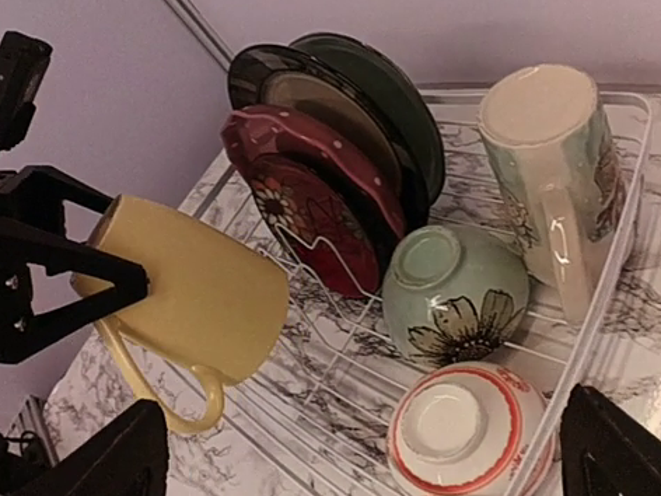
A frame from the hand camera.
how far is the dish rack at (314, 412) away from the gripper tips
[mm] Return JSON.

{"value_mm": 336}

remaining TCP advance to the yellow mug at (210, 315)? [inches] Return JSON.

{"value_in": 4.5}

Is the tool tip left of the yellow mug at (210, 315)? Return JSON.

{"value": false}

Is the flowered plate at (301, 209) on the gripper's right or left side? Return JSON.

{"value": "left"}

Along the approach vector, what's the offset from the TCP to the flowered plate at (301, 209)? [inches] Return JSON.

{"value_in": 12.8}

